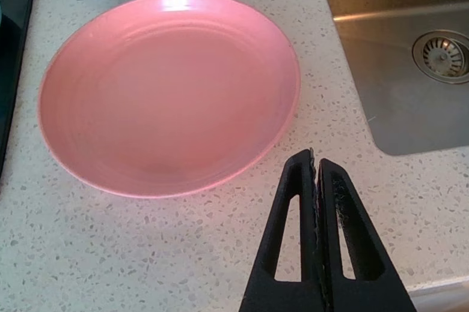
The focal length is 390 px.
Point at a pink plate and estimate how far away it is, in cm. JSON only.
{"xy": [168, 89], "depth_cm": 32.9}
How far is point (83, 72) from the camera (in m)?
0.32
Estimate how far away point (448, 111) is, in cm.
57.7
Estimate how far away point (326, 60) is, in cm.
33.6
